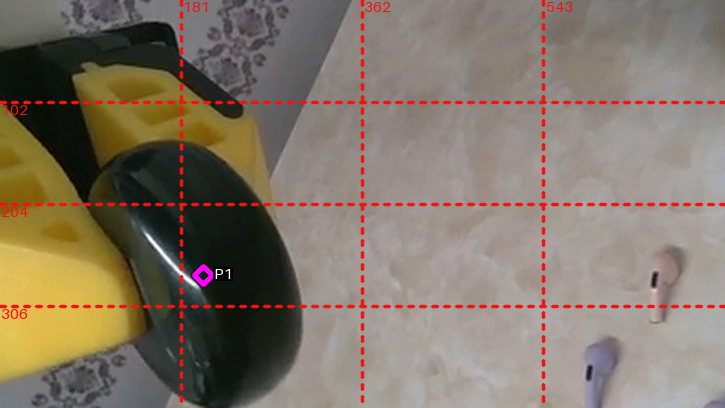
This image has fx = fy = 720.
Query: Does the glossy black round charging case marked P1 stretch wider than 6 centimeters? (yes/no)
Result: no
